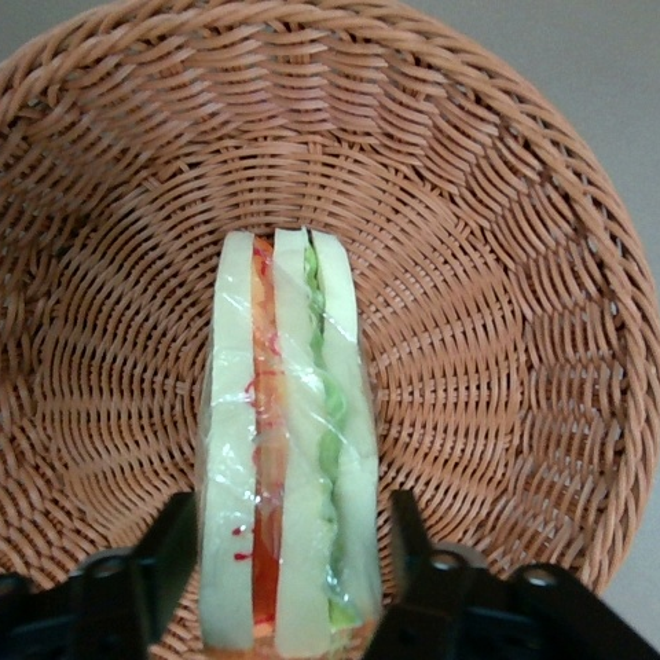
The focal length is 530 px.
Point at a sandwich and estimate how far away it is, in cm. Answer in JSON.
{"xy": [289, 564], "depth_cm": 12.9}
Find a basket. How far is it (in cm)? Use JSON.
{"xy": [149, 129], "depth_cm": 21.1}
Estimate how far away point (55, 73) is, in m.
0.18
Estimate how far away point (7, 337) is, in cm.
22.5
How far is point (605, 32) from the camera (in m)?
0.23
